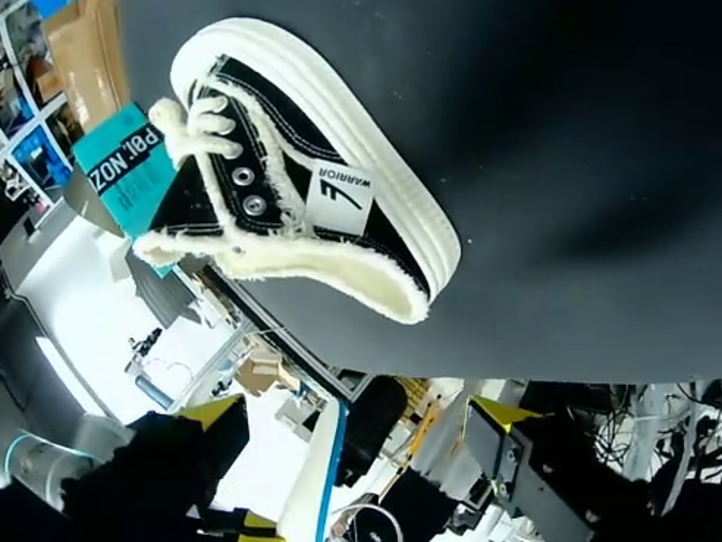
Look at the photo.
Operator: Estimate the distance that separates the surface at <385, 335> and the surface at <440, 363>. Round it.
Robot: 3 inches
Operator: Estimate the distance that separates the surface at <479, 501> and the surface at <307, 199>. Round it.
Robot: 142 inches
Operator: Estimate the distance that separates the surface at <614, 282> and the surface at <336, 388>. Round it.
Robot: 57 inches
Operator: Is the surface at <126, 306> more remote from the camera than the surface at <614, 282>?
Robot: yep
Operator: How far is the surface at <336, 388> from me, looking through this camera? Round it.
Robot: 56 inches
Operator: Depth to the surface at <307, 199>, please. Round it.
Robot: 6 inches
